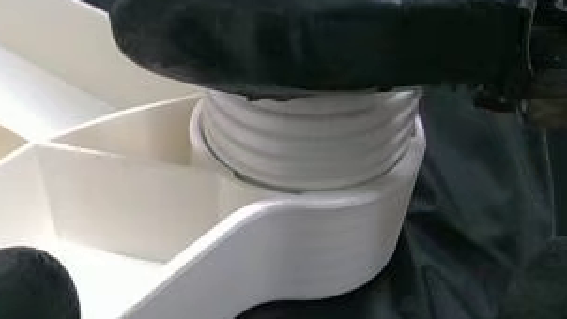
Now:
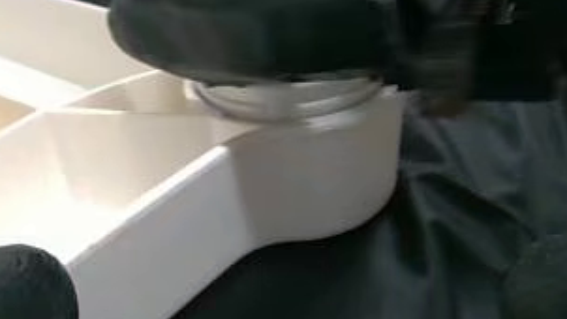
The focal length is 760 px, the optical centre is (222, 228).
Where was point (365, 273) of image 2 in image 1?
out of view
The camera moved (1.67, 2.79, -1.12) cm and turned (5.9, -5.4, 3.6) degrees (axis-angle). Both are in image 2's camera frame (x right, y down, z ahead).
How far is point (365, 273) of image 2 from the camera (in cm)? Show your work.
In image 1: out of view, so can't triangulate
Estimated depth ≈ 18.8 cm
